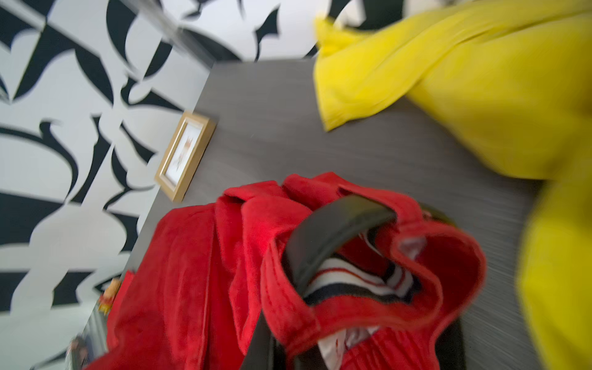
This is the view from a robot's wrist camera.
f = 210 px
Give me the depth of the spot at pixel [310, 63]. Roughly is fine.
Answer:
38 cm
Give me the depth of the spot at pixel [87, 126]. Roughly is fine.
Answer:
49 cm
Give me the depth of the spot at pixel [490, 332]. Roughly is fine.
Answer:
17 cm
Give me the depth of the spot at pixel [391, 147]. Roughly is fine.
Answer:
26 cm
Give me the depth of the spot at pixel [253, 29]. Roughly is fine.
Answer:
42 cm
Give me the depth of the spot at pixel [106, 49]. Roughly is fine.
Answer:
47 cm
